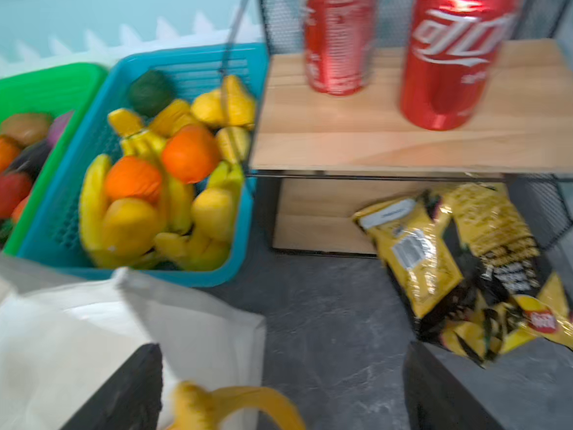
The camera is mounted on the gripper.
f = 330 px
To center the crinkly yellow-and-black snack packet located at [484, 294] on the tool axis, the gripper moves 0.218m right and 0.173m down.
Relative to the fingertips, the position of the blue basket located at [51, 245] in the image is higher.
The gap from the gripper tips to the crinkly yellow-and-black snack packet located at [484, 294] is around 0.341m.
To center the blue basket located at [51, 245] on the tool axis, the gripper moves 0.269m left and 0.153m down.
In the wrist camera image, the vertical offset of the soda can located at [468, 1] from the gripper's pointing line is 0.088m up.
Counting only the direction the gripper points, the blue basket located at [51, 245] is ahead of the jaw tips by 0.254m.
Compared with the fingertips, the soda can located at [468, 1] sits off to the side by 0.114m right.
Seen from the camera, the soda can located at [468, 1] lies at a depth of 0.196m.
